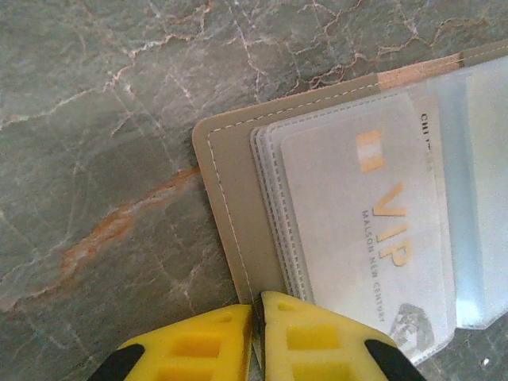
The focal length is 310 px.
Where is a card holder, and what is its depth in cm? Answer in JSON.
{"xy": [258, 159], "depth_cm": 8.3}
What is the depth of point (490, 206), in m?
0.11
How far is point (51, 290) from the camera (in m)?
0.07
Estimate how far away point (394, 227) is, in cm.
9.5
